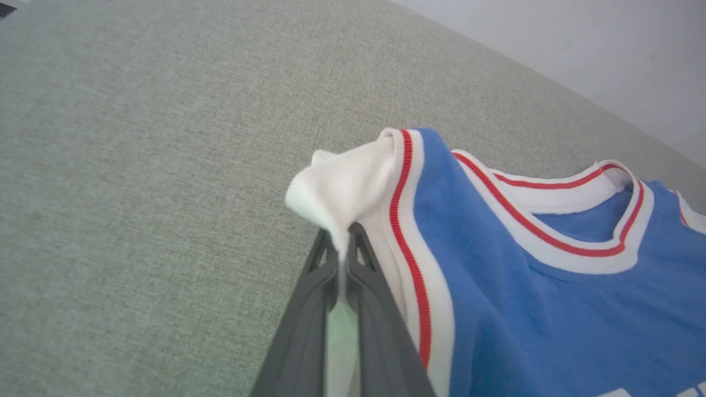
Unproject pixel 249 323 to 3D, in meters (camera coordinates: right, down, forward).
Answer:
(-0.042, 0.054, 0.113)

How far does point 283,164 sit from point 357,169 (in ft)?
0.16

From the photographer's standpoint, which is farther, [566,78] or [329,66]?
[566,78]

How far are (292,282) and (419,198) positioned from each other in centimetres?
7.6

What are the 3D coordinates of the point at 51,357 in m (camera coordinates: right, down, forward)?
(-0.110, 0.060, 0.093)

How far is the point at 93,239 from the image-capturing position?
0.11 m

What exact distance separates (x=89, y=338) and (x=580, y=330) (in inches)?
9.20

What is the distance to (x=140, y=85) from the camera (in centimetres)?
15.1

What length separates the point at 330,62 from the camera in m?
0.20

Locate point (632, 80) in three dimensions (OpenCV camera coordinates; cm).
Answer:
(47.8, -18.9, 43.8)

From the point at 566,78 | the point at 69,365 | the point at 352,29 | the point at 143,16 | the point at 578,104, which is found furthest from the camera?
the point at 566,78

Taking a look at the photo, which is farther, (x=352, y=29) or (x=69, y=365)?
(x=352, y=29)

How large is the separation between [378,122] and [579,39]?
452 millimetres

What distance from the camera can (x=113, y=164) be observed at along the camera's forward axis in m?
0.13

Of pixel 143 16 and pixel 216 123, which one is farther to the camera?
pixel 143 16

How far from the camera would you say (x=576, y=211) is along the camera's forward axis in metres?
0.19

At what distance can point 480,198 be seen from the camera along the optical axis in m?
0.16

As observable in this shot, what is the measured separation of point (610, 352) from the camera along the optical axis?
0.479 ft

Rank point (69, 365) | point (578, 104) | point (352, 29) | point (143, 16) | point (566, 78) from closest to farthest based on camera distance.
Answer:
1. point (69, 365)
2. point (143, 16)
3. point (352, 29)
4. point (578, 104)
5. point (566, 78)

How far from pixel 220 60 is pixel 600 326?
0.919ft

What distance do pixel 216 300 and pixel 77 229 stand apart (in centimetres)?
6.7

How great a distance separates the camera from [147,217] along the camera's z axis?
120 mm

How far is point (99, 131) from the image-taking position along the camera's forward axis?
0.436 feet
